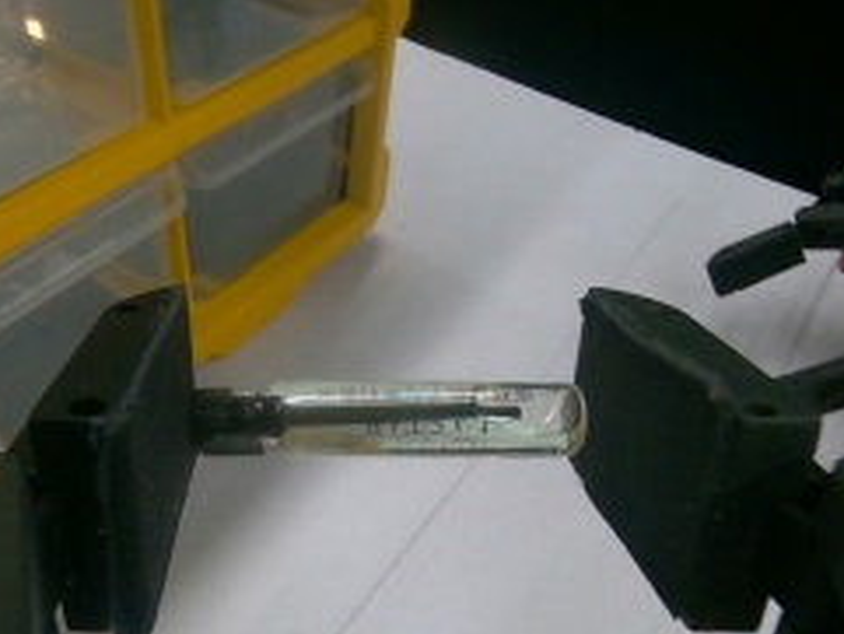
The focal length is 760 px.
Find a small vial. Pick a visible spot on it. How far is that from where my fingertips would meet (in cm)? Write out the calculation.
Where the fingertips would meet: pixel (370, 380), depth: about 10.8 cm
Small vial: pixel (316, 418), depth: about 9.2 cm
Ahead = object depth - fingertip depth = 9.2 - 10.8 = -1.6 cm
Right of the fingertips: about -0.7 cm
Down from the fingertips: about 0.5 cm
Distance = sqrt(ahead^2 + right^2 + down^2) = sqrt((-1.6)^2 + (-0.7)^2 + 0.5^2) = 1.8 cm
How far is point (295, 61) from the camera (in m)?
0.298
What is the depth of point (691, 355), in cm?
8.8
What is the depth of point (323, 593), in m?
0.284
